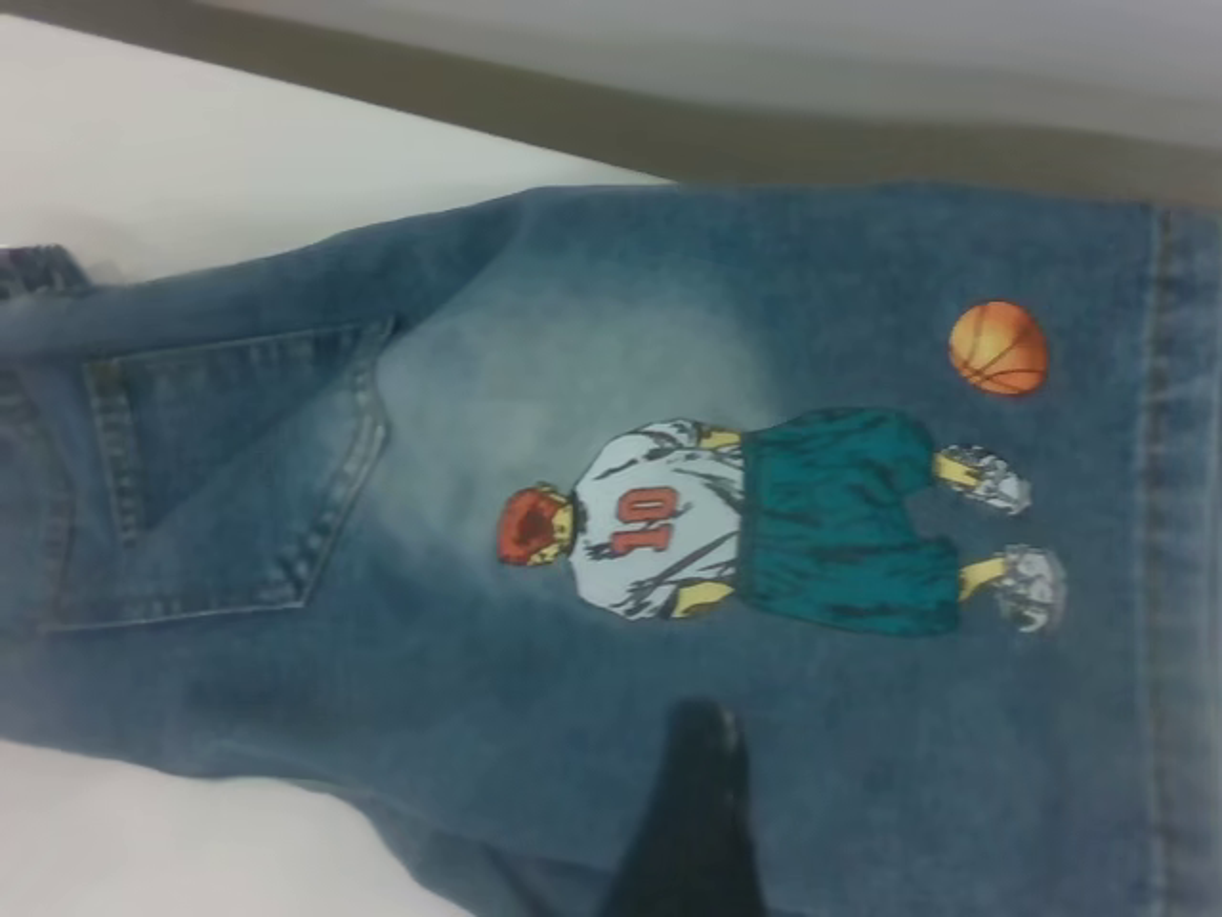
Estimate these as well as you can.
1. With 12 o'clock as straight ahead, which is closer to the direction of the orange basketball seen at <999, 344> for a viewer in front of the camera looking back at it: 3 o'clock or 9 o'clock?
9 o'clock
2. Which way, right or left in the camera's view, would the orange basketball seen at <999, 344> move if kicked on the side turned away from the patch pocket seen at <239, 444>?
left
